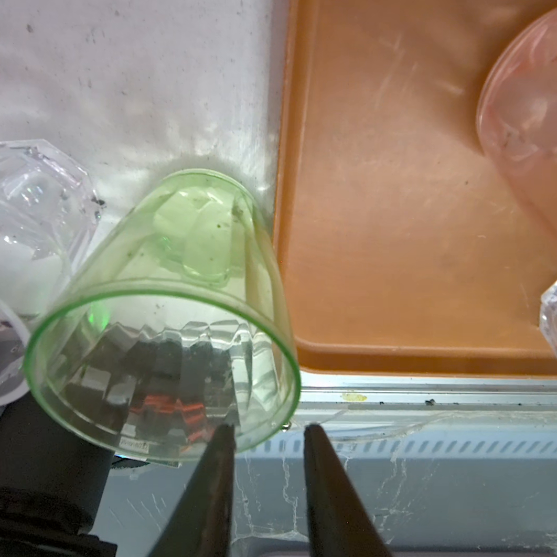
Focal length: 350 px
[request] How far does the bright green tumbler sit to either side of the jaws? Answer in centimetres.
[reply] Left: 3.8 centimeters
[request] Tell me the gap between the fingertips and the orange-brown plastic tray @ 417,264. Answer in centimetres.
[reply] 11.3 centimeters
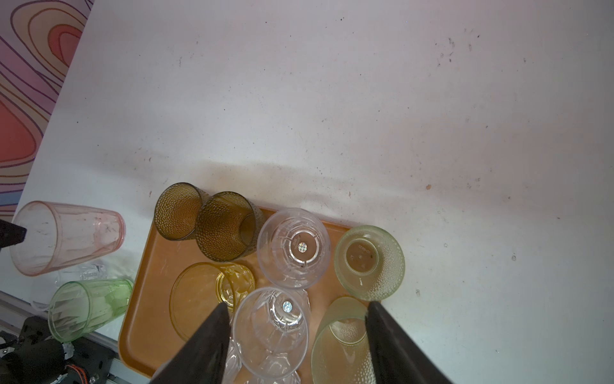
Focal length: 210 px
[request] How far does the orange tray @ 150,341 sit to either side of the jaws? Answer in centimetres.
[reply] Left: 22.8 centimeters
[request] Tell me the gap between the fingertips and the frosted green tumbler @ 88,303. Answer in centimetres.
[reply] 37.1 centimeters
